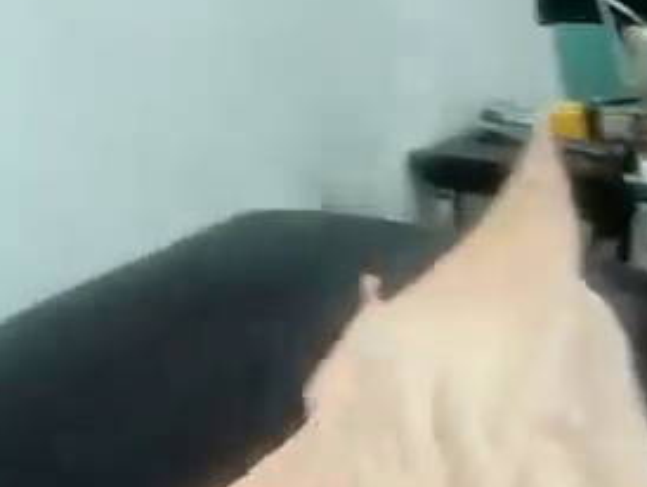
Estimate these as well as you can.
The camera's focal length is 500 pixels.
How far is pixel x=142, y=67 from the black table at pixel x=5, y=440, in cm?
51.6
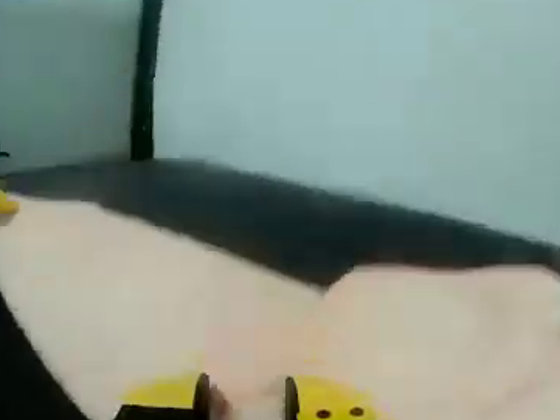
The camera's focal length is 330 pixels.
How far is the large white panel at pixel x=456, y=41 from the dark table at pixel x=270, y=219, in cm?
45.3
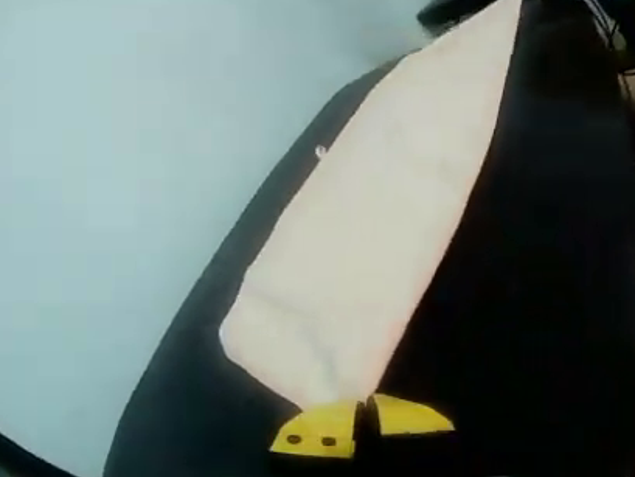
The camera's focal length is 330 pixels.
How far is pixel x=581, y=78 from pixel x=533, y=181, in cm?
16.9
